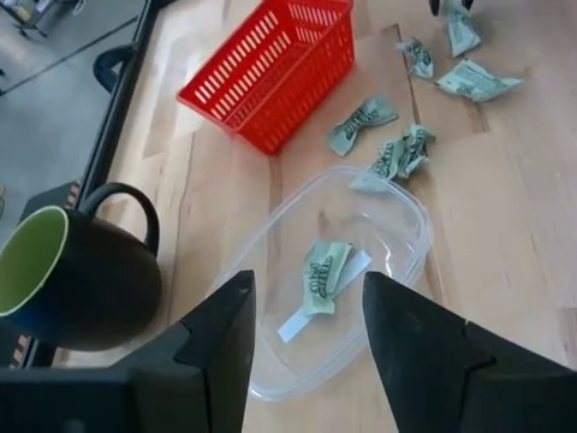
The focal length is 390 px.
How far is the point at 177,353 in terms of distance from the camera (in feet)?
0.202

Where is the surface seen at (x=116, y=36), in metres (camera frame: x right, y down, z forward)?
(-1.275, -1.328, 2.825)

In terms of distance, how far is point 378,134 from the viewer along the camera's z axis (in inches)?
12.54

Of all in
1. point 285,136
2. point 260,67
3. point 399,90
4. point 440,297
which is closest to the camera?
point 440,297

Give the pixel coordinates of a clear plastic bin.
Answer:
(398,223)

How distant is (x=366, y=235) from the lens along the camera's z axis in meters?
0.280

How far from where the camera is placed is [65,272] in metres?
0.251

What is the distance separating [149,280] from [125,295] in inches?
1.20

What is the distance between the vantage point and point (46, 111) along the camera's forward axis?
9.031ft

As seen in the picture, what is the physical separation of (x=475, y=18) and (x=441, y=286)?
0.780ft

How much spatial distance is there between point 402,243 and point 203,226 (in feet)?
0.588

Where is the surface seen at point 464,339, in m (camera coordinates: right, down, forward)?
(0.030, 0.021, 0.068)

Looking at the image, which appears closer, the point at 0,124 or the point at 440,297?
the point at 440,297

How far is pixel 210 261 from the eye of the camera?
332 millimetres

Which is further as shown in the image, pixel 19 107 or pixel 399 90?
pixel 19 107

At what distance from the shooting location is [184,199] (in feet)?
1.267

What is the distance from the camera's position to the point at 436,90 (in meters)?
0.314

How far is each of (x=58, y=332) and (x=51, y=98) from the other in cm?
317.6
